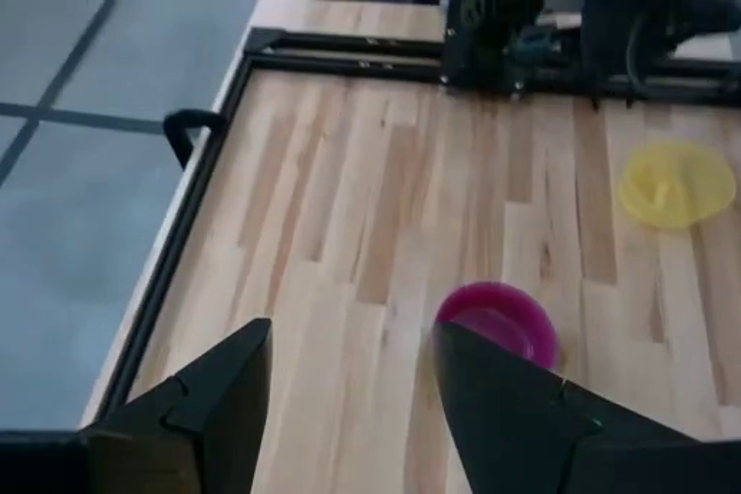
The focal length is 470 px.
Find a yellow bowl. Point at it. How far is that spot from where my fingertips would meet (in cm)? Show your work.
Where the fingertips would meet: at (362, 343), depth ≈ 11.0 cm
Yellow bowl: at (677, 183), depth ≈ 62.1 cm
Forward = object depth - fingertip depth = 62.1 - 11.0 = 51.1 cm
Right of the fingertips ≈ 47.3 cm
Down from the fingertips ≈ -12.6 cm
Straight-line distance = sqrt(forward^2 + right^2 + down^2) = sqrt(51.1^2 + 47.3^2 + (-12.6)^2) = 70.8 cm
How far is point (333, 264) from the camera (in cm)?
60.6
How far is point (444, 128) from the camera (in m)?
0.700
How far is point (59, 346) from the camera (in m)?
1.548
